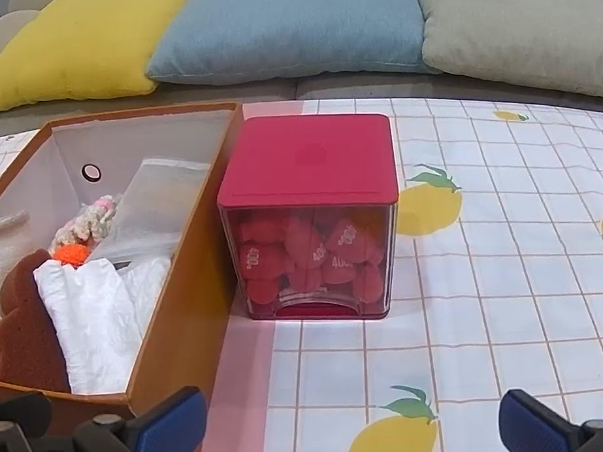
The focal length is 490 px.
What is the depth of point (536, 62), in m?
0.615
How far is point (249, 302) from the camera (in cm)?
37.7
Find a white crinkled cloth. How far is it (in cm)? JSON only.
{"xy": [101, 315], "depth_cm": 28.8}
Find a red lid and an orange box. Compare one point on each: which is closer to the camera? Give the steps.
Red lid: at (311, 162), depth ≈ 33.4 cm
Orange box: at (170, 338), depth ≈ 26.4 cm
Comparison: 26.4 < 33.4
Closer to the camera: orange box
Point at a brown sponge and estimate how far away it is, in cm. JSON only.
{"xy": [29, 341], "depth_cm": 26.0}
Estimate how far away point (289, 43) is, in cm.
63.7
